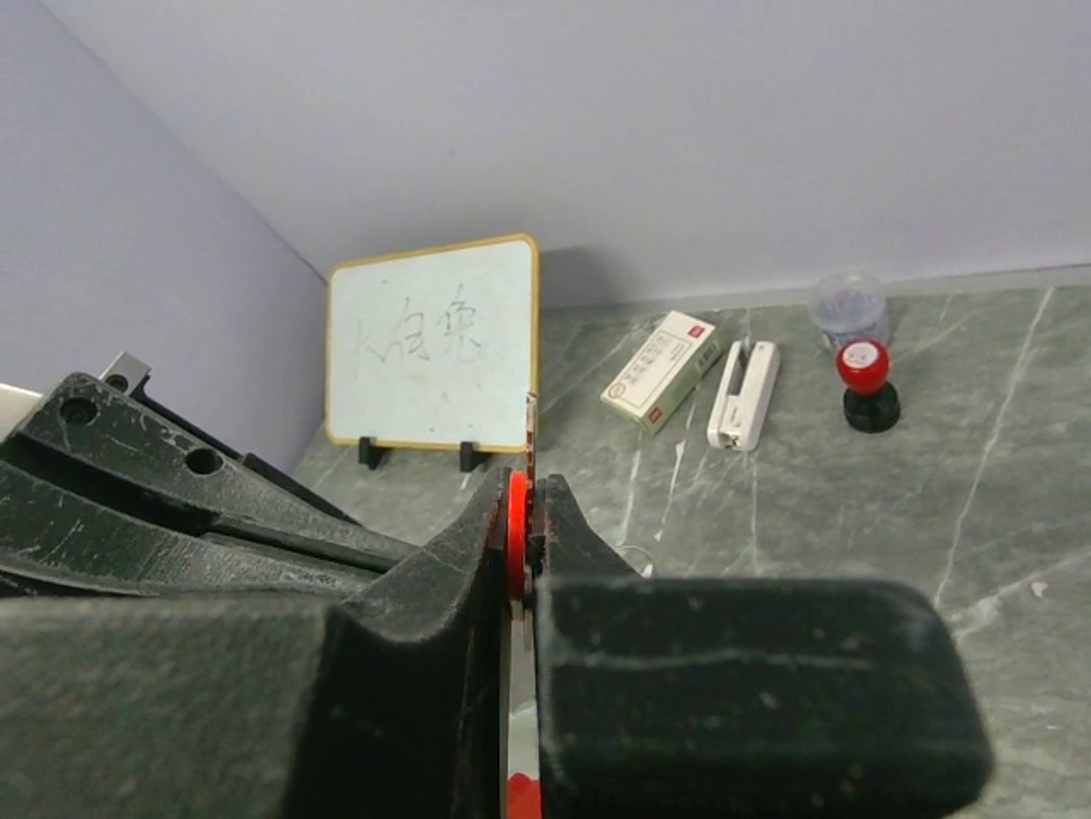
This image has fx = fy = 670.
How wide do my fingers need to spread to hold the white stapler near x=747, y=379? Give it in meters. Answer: Around 0.041 meters, I'd say.
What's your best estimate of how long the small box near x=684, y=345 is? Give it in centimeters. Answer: My estimate is 11.3 centimeters.
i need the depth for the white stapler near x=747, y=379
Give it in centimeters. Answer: 57.2 centimeters, roughly.
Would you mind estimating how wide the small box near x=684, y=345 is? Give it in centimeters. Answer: Just about 6.1 centimeters.
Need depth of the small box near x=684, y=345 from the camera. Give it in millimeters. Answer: About 614 millimeters from the camera.
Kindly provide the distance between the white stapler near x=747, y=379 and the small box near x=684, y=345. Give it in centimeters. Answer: Just about 7.0 centimeters.
